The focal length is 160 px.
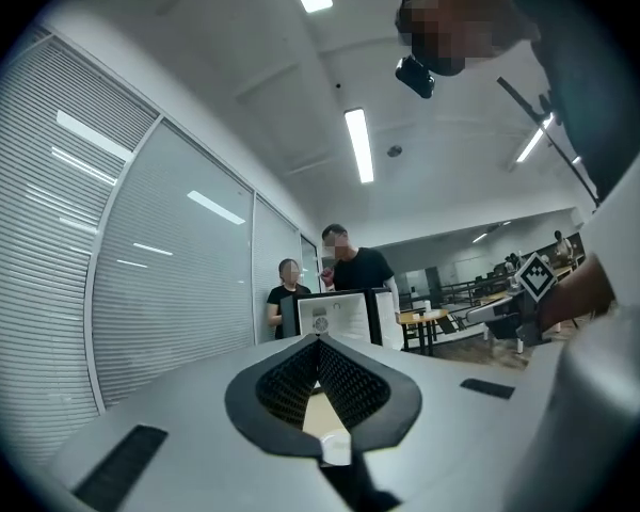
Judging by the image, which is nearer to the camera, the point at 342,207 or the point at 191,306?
the point at 191,306

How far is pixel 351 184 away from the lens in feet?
10.63

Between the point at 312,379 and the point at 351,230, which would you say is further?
the point at 351,230

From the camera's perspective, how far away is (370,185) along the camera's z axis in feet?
11.03

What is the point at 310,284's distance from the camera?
2.77 metres

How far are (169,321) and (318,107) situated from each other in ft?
9.05

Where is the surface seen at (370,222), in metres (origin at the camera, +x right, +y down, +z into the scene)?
(1.080, -0.716, 3.330)

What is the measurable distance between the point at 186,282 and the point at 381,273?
1306mm

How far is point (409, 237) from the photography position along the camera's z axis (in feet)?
9.99

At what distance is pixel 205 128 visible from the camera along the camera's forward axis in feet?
3.29

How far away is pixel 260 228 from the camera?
1.64 m

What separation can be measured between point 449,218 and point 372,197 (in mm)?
1698

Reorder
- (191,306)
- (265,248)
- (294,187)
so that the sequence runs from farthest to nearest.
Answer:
(294,187), (265,248), (191,306)

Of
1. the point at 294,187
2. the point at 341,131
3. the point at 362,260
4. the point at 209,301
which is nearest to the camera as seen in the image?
the point at 209,301

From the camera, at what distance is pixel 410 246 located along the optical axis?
12.123ft

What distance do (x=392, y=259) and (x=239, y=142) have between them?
378.5 centimetres

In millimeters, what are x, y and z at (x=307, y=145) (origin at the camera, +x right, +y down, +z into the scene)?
(-189, -1803, 2328)

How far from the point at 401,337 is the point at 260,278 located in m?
1.28

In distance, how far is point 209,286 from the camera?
936 millimetres

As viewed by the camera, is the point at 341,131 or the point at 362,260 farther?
the point at 341,131

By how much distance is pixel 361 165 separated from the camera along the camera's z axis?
2.03 m

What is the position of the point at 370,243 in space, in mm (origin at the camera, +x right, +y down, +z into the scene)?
(1050, -254, 3269)

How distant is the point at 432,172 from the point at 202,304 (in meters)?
4.40
